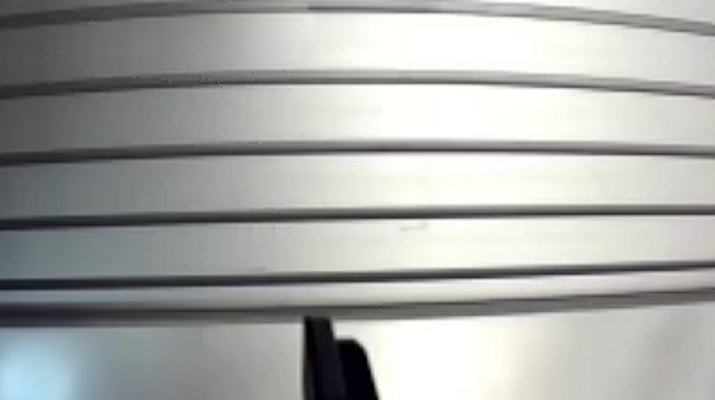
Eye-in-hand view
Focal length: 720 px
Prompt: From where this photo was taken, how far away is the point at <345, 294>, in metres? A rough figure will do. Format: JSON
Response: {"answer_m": 0.54}

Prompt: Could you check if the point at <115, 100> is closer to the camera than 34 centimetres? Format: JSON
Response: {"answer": false}

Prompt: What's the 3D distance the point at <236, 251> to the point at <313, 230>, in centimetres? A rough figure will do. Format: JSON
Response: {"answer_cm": 6}

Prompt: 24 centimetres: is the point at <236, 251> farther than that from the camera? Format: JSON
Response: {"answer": true}

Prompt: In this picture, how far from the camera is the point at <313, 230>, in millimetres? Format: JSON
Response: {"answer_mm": 521}

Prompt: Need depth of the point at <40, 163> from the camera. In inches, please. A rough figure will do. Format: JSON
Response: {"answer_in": 19}

